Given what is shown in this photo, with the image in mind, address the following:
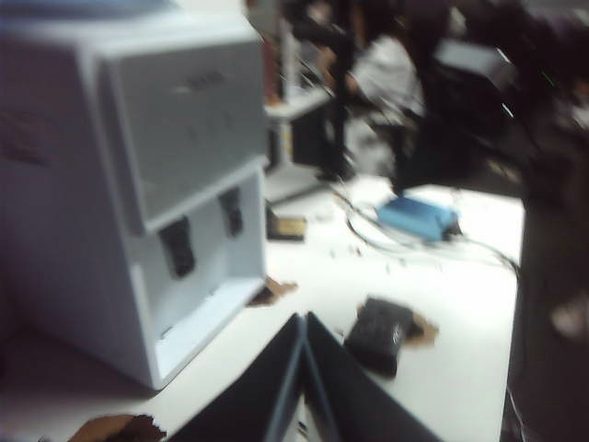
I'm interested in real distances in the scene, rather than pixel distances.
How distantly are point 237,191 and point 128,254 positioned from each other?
0.657 feet

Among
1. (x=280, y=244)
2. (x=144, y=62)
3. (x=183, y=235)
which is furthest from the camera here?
(x=280, y=244)

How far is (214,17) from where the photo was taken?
1.395 ft

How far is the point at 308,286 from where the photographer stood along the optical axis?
684 mm

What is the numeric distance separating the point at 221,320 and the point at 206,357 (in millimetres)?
53

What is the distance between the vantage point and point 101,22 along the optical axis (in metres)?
0.352

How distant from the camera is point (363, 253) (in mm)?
777

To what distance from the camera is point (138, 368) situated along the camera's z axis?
0.489 metres

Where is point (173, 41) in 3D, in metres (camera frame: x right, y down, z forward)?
(-0.112, -0.157, 0.366)

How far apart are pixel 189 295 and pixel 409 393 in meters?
0.311

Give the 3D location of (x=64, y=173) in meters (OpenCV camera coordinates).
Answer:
(-0.210, -0.043, 0.371)

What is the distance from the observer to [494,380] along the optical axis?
52.6 centimetres

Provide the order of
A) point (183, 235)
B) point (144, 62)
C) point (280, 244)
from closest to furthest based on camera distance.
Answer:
1. point (144, 62)
2. point (183, 235)
3. point (280, 244)

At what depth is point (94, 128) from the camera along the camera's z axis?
0.328 metres

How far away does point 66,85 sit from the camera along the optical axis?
0.319 m

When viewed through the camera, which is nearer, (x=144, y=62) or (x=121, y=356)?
(x=144, y=62)

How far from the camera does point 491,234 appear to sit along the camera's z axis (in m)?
0.842

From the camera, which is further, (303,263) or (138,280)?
(303,263)

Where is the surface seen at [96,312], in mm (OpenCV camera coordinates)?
(-229, 101, 467)

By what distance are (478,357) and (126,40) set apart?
0.541m

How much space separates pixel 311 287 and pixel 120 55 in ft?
1.498

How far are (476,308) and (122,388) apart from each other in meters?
0.508

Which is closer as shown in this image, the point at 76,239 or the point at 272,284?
the point at 76,239
